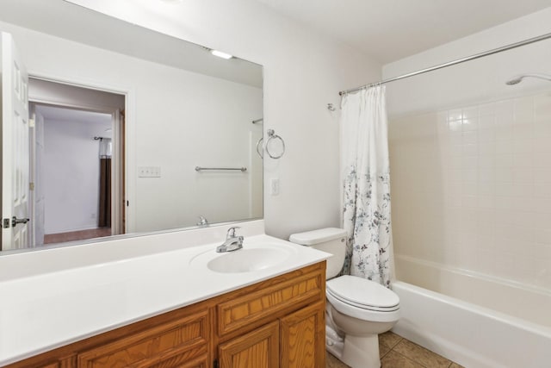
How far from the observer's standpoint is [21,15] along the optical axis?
1023 millimetres

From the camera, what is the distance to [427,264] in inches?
94.5

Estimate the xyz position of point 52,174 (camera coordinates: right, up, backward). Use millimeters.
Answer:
(-915, 39, -1061)

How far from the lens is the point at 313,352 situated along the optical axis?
3.97ft

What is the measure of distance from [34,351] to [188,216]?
87 centimetres

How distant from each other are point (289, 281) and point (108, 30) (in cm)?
141

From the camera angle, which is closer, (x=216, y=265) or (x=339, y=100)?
(x=216, y=265)

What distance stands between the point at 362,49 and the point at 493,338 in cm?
236

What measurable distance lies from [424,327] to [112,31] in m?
2.54

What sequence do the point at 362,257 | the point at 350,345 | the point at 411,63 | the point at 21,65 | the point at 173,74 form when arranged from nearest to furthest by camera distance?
the point at 21,65 → the point at 173,74 → the point at 350,345 → the point at 362,257 → the point at 411,63

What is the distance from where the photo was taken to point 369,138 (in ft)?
6.38

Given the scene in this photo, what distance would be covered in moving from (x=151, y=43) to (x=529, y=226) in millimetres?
2806

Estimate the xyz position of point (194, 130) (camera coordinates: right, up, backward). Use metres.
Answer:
(-0.46, 0.30, -1.46)

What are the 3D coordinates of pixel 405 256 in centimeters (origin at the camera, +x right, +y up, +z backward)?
(130, -72, -257)

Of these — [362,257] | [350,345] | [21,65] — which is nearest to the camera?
[21,65]

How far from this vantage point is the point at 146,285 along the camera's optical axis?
2.98 ft

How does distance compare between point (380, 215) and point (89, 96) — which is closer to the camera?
point (89, 96)

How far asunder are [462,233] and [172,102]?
8.22 feet

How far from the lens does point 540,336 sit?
4.37 feet

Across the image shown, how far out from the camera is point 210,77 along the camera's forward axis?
1532 millimetres

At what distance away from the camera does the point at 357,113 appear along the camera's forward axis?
6.81 ft

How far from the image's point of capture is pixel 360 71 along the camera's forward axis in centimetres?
243
